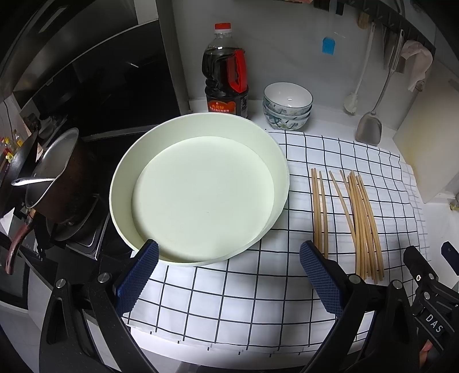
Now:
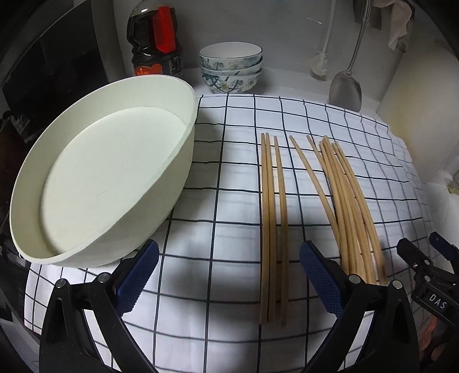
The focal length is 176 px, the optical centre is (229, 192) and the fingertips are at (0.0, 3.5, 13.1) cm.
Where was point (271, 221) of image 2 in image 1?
[319, 230]
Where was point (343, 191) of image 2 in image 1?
[360, 212]
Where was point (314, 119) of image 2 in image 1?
[345, 155]
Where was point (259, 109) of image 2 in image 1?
[308, 148]
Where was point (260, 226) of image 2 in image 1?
[312, 233]
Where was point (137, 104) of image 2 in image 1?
[216, 135]
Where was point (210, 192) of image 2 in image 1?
[284, 211]
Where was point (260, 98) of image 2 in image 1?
[309, 137]
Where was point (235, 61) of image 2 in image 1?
[295, 110]
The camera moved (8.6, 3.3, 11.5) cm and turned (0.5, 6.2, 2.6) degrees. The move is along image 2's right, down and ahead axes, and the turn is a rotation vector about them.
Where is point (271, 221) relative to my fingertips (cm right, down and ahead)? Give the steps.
Same point in image 1: (319, 230)
Lens distortion: too large to triangulate
Depth ≈ 17.7 cm
Right of the camera = (x - centre x) × depth / focal length = (271 - 229) × 17.7 / 176 = 4.2 cm
Down from the camera = (y - centre y) × depth / focal length = (221 - 192) × 17.7 / 176 = 2.9 cm
From the fingertips = (right, down, depth) - fingertips = (4.2, 2.9, 17.7) - (0.0, 3.5, 13.1) = (4.2, -0.6, 4.6) cm
If I closed now, would that point be between the fingertips? no
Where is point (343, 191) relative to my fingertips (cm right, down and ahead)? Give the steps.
Same point in image 1: (360, 212)
Lens distortion: too large to triangulate
Depth ≈ 19.2 cm
Right of the camera ≈ 14.6 cm
Down from the camera ≈ 0.0 cm
From the fingertips = (right, down, depth) - fingertips = (14.6, 0.0, 19.2) - (0.0, 3.5, 13.1) = (14.6, -3.5, 6.1) cm
If I closed now, would that point be between the fingertips? no
